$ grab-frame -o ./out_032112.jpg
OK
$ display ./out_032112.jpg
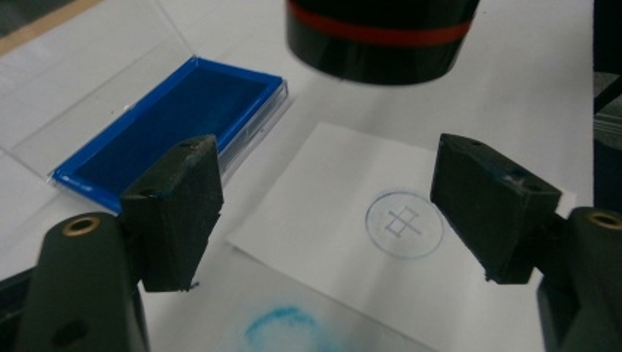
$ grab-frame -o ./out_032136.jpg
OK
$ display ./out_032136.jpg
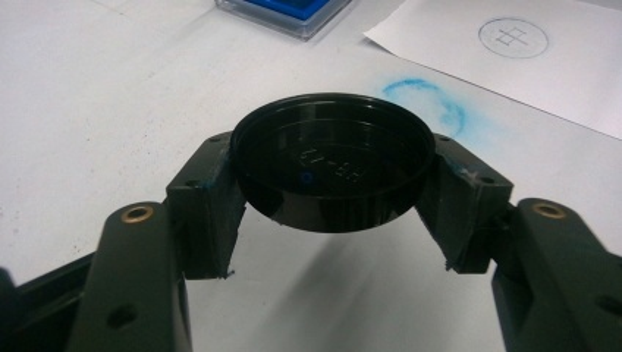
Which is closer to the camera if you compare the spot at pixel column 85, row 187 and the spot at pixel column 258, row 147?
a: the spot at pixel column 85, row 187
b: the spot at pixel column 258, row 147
b
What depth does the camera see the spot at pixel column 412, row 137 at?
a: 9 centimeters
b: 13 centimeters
a
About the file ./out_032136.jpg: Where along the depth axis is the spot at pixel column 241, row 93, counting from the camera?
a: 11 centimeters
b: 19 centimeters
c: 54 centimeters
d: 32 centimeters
b
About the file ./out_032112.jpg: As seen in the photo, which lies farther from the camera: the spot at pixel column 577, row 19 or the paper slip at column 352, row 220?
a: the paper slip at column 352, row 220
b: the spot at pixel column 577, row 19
b
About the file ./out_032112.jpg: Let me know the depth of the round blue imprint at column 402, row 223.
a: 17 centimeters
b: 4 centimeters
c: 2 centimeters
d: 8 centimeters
a
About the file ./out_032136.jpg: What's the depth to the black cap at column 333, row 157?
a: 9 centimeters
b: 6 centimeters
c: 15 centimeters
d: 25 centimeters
a
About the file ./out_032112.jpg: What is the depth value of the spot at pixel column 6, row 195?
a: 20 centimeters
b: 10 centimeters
a
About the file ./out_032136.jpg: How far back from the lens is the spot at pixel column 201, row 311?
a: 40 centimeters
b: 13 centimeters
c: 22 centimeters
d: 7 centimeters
b
